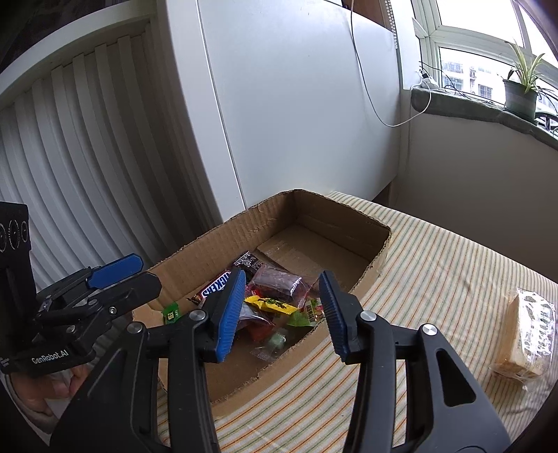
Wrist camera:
nearer the camera? the surface at (x=160, y=237) or the surface at (x=201, y=183)
the surface at (x=201, y=183)
ok so the surface at (x=259, y=214) and the surface at (x=233, y=43), which one is further away from the camera in this shot
the surface at (x=259, y=214)
The surface at (x=356, y=192) vs the surface at (x=223, y=242): is the first one nearer the camera? Write 1 for yes and 0 for no.
0
What depth does the camera see the surface at (x=327, y=247) at?
0.284 m
Can you estimate how far the surface at (x=327, y=247) is from the surface at (x=160, y=237)?
0.287 m
What's the spatial distance between the surface at (x=233, y=43) and the surface at (x=356, y=192)?
0.435 m
